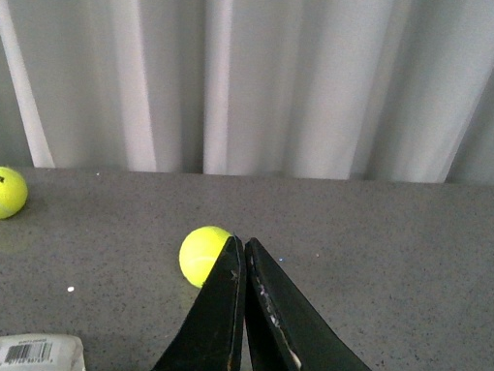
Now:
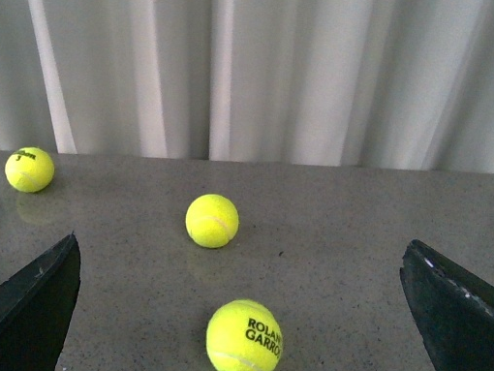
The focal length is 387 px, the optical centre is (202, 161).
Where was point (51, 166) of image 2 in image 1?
[24, 188]
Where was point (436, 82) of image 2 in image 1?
[459, 88]
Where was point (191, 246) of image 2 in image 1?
[186, 286]
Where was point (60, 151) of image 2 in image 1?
[36, 165]
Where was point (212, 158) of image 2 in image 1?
[207, 171]
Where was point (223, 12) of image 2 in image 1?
[219, 9]
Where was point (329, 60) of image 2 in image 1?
[341, 64]
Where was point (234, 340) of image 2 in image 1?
out of view
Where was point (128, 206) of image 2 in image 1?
[112, 234]
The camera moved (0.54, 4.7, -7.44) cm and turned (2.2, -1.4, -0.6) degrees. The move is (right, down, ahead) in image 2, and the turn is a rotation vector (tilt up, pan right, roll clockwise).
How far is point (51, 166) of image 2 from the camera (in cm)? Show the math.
Same point in image 1: (24, 188)
Lens distortion: small
Without the rotation = (24, 188) rotated by (-2.2, 1.4, 0.6) degrees = (34, 201)
Disparity in y = 201 − 166 = 35 px
Pixels from centre = 201 − 161 = 40 px
Depth = (focal length × move down − pixels from centre × move ahead) / disparity = (387 × 4.7 − 40 × (-7.44)) / 35 = (1818.9 − (-297.6)) / 35 = 2116.5 / 35 = 60.5 cm
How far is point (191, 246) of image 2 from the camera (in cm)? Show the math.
Same point in image 1: (186, 286)
Lens distortion: small
Without the rotation = (186, 286) rotated by (-2.2, 1.4, 0.6) degrees = (194, 302)
Disparity in y = 302 − 246 = 56 px
Pixels from centre = 302 − 161 = 141 px
Depth = (focal length × move down − pixels from centre × move ahead) / disparity = (387 × 4.7 − 141 × (-7.44)) / 56 = (1818.9 − (-1049.04)) / 56 = 2867.94 / 56 = 51.2 cm
